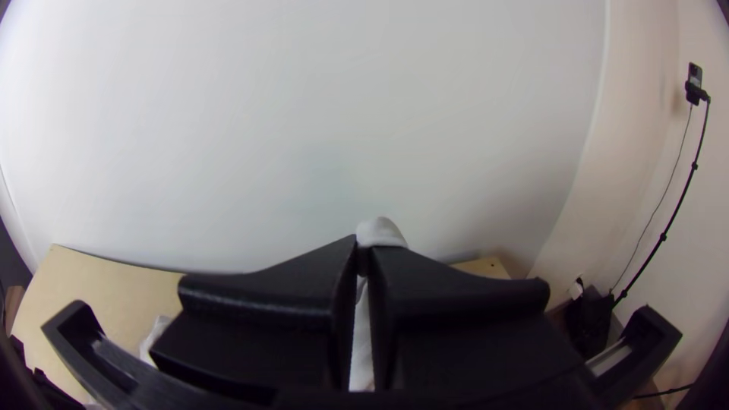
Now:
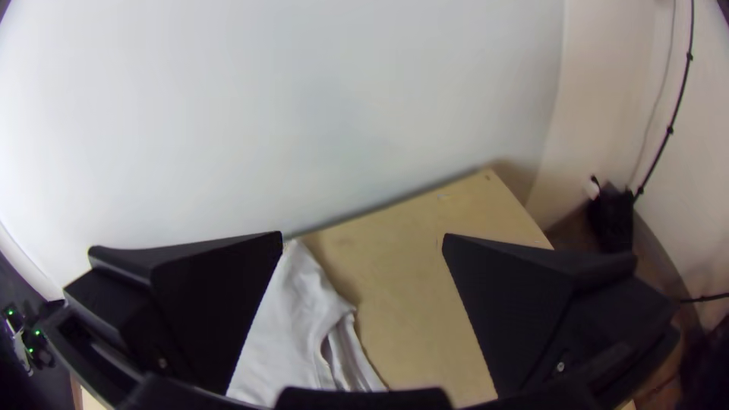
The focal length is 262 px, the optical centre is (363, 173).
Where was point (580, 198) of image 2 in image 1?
[563, 297]
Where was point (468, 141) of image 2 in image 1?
[480, 228]
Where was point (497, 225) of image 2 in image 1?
hidden
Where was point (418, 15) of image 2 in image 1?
[472, 100]
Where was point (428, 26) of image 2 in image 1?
[477, 112]
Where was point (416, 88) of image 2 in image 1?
[451, 168]
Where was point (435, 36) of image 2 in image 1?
[480, 122]
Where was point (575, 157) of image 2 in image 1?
[568, 258]
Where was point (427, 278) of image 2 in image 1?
hidden
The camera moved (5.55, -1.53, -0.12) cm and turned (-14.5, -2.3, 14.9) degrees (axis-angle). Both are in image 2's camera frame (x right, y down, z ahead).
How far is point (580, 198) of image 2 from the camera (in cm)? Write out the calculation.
Same point in image 1: (563, 297)
Lens distortion: too large to triangulate
Depth by eye ≈ 96.8 cm
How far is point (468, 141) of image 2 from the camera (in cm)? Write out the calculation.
Same point in image 1: (480, 228)
Lens distortion: too large to triangulate
Depth by eye ≈ 48.1 cm
